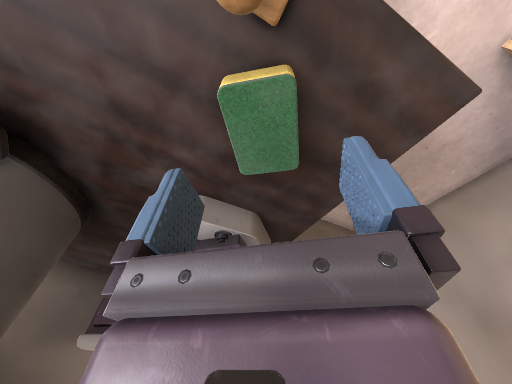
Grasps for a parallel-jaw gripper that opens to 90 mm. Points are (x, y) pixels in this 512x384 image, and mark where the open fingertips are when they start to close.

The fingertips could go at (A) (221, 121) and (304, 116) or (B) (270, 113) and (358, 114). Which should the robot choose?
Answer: A

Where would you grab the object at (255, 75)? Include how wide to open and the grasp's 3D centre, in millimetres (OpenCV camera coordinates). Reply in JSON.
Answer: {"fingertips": [[222, 128], [306, 115]], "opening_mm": 86, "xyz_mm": [7, -71, 208]}

